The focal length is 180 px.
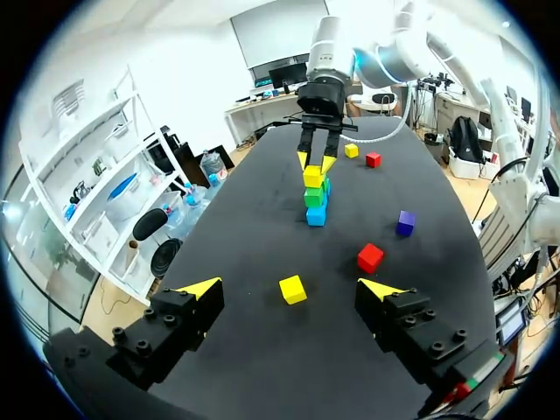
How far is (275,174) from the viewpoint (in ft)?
1.792

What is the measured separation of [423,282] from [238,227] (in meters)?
0.391

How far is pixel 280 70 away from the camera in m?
2.297

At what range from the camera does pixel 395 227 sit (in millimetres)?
304

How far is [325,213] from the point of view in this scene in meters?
0.364

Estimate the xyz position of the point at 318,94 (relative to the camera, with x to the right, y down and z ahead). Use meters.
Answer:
(0.046, -0.187, 0.244)

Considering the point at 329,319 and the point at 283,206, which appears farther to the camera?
the point at 283,206

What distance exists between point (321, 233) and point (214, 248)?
23.6 cm

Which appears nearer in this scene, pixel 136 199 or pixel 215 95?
pixel 136 199

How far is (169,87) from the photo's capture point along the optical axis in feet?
5.249

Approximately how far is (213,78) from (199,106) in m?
0.615

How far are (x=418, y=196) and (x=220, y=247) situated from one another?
0.463 meters

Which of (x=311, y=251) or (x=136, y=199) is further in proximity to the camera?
(x=136, y=199)

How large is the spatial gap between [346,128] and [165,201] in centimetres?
171.4

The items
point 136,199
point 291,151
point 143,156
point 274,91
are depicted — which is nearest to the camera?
point 291,151

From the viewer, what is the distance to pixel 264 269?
1.044 ft

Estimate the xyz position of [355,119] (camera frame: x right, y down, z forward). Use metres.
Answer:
(0.318, -0.449, 0.751)

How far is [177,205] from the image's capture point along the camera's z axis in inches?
54.62

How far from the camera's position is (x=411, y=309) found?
6.1cm

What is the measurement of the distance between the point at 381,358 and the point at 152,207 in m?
1.891

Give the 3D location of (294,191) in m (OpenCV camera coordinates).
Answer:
(0.015, -0.058, 0.462)

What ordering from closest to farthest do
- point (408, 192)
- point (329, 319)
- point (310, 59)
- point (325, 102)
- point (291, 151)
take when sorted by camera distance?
point (329, 319) < point (325, 102) < point (310, 59) < point (408, 192) < point (291, 151)

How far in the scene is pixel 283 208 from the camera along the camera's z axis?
0.423 meters
